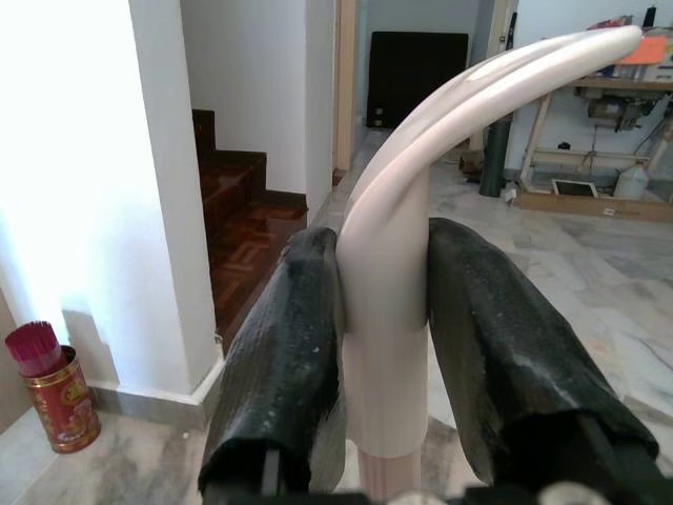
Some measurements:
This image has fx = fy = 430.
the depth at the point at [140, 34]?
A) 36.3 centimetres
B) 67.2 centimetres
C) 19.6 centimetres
B
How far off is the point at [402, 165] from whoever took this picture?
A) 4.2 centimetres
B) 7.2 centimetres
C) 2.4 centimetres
B
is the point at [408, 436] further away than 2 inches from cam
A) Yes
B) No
A
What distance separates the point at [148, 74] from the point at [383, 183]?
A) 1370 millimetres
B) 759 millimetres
B
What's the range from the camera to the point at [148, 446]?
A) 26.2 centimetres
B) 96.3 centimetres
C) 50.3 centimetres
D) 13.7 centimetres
B
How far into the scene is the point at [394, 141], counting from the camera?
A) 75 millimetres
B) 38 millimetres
A
